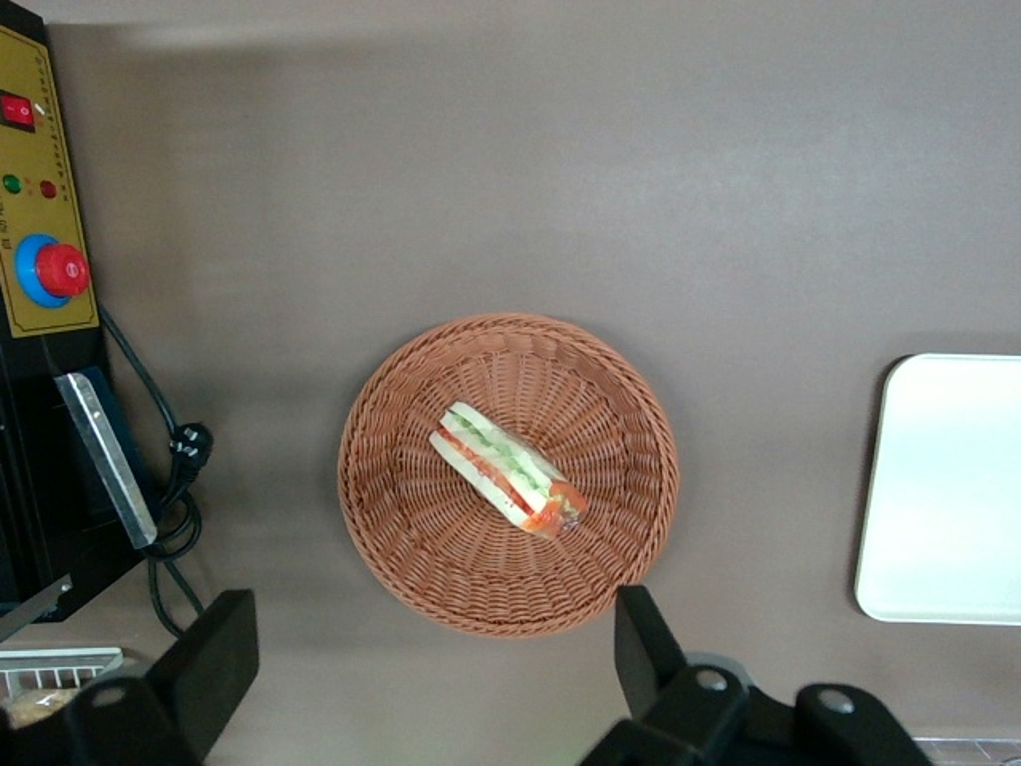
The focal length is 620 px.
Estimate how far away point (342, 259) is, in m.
0.554
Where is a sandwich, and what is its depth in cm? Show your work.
Pixel: (509, 469)
Opposite edges: (485, 499), (529, 446)
Size in the image = √((529 − 485)² + (499 − 446)²) = 69 px
True size ≈ 5.4 cm
Distance from the camera = focal length × true size / size in the image = 620 × 5.4 / 69 = 48.5 cm
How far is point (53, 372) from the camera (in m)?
0.502
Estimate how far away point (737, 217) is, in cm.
53.9
